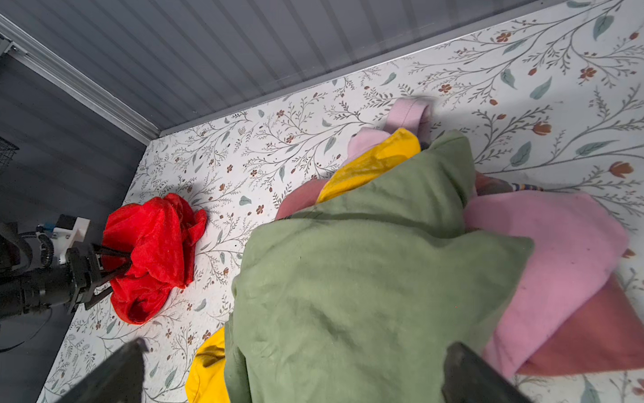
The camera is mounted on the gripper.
Prompt: Where in the image can you see the floral table?
Response: x=578, y=63

